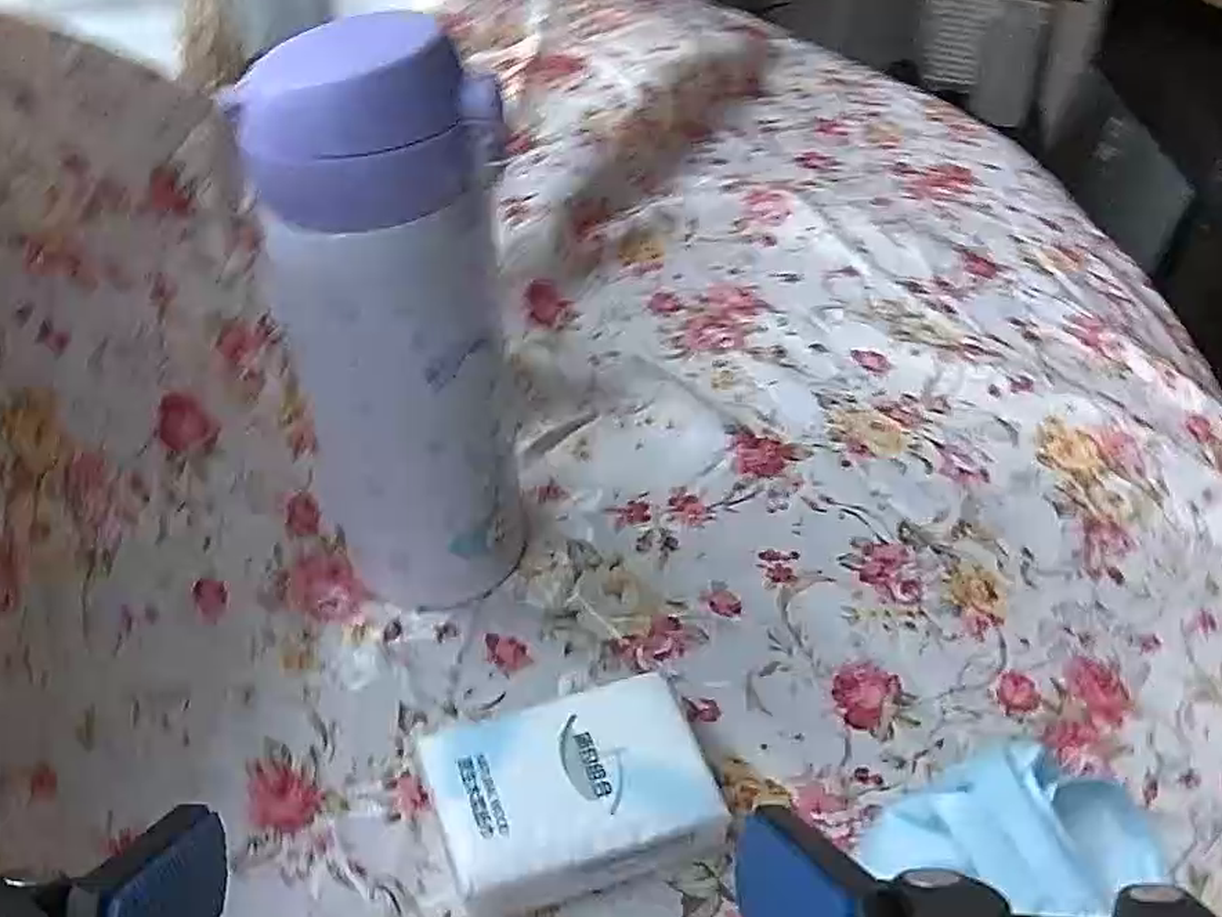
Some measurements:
Prompt: Width of the lilac bottle located at [367, 134] greater than 0.1 meters? Write 1 for yes and 0 for no.
Response: 0

Prompt: Now determine: the lilac bottle located at [367, 134] or the white tissue pack located at [589, 790], which is farther from the camera? Tell me briefly.
Response: the white tissue pack

Prompt: gripper aperture needed for the white tissue pack located at [589, 790]? Answer in a sentence.
Response: My estimate is 0.069 meters.

Prompt: I want to know how far the white tissue pack located at [589, 790] is from the lilac bottle located at [367, 134]. Answer in a sentence.
Response: It's about 0.167 meters.

